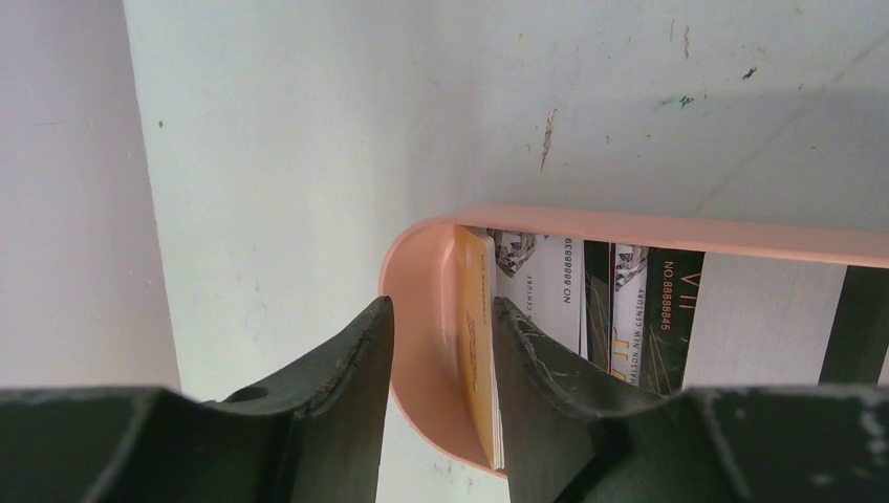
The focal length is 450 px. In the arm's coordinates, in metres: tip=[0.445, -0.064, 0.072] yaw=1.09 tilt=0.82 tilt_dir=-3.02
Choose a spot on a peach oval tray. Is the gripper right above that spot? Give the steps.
Peach oval tray: pixel (417, 275)
Where the gripper would land: (478, 286)
Offset right in the image ≈ -0.028 m
Offset up in the image ≈ 0.001 m
Image right, in the arm's axes = (cos(yaw), sin(yaw)) = (cos(1.09), sin(1.09)) = (0.462, 0.887)
Image up, in the arm's axes = (-sin(yaw), cos(yaw)) = (-0.887, 0.462)
Move = offset right × image right + offset up × image up = -0.028 × (0.462, 0.887) + 0.001 × (-0.887, 0.462) = (-0.014, -0.024) m
Target = tip + move = (0.445, -0.064) + (-0.014, -0.024) = (0.431, -0.088) m
Length of the move = √((-0.014)² + (-0.024)²) = 0.028 m
Lined up (within 0.02 m)? 0.028 ≥ 0.02, so no
